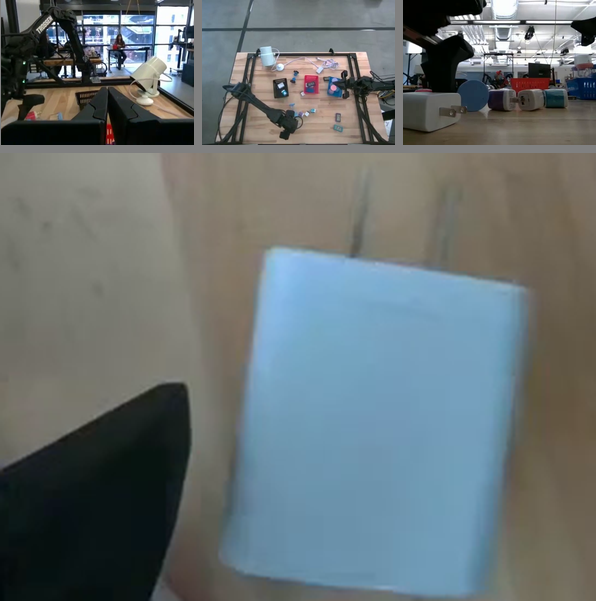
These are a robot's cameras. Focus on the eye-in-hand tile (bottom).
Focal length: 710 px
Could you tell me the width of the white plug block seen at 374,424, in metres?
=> 0.038 metres
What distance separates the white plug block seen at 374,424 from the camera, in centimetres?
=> 9.9 centimetres
